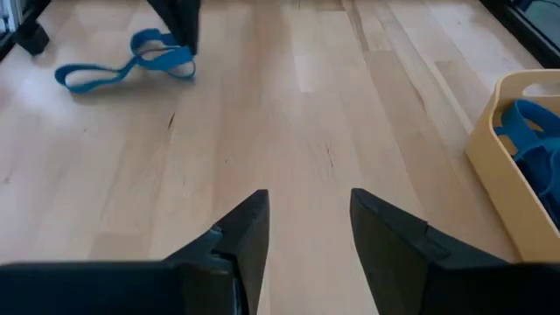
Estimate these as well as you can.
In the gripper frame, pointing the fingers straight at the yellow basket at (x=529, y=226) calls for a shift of 18 centimeters right and 7 centimeters down.
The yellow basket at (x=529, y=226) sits 21 centimeters from the gripper's fingertips.
